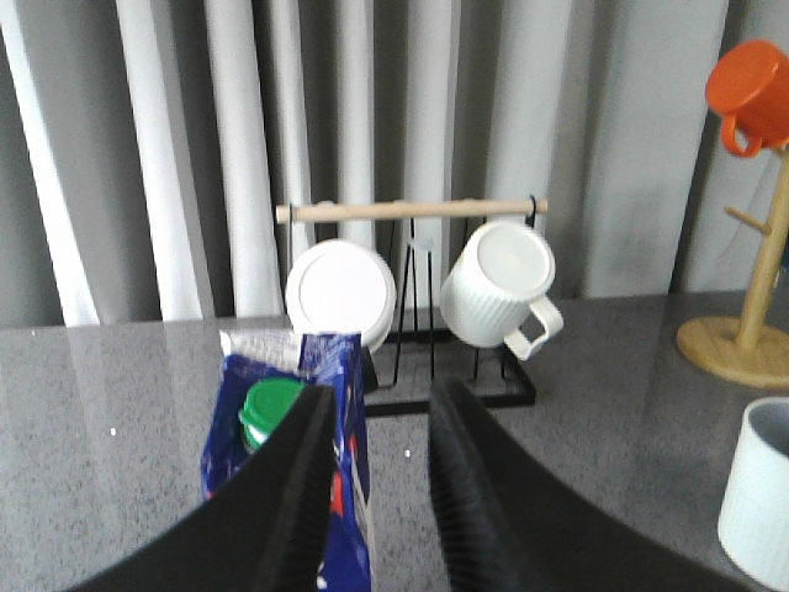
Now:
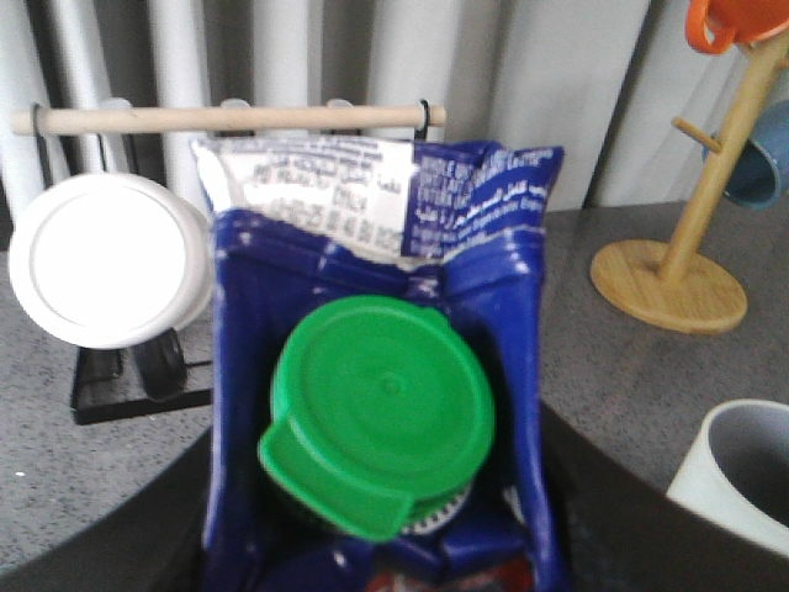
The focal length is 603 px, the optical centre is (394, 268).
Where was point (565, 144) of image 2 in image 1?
[647, 238]
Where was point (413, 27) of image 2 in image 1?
[522, 151]
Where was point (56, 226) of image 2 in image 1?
[308, 272]
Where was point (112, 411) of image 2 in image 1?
hidden
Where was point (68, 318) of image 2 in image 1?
[313, 329]
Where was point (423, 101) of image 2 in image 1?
[531, 196]
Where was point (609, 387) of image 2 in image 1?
[692, 422]
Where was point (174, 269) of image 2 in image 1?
[377, 300]
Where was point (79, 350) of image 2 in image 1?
hidden
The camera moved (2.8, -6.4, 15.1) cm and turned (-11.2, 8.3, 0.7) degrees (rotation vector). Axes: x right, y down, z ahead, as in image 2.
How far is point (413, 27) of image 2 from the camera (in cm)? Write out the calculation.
In image 1: (522, 151)
Lens distortion: small
Without the rotation = (522, 151) rotated by (11.2, -8.3, -0.7) degrees = (435, 25)
Parallax in x = 435 - 413 = 22 px
Pixels from centre = 435 - 394 = 41 px
Depth = (focal length × move right - pixels from centre × move ahead) / parallax = (603 × 2.8 - 41 × 15.1) / 22 = (1688.4 - 619.1) / 22 = 1069.3 / 22 = 48.6 cm
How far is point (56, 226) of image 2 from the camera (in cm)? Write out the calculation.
In image 1: (308, 272)
Lens distortion: small
Without the rotation = (308, 272) rotated by (11.2, -8.3, -0.7) degrees = (213, 152)
Parallax in x = 213 - 56 = 157 px
Pixels from centre = 213 - 394 = -181 px
Depth = (focal length × move right - pixels from centre × move ahead) / parallax = (603 × 2.8 - (-181) × 15.1) / 157 = (1688.4 - (-2733.1)) / 157 = 4421.5 / 157 = 28.2 cm
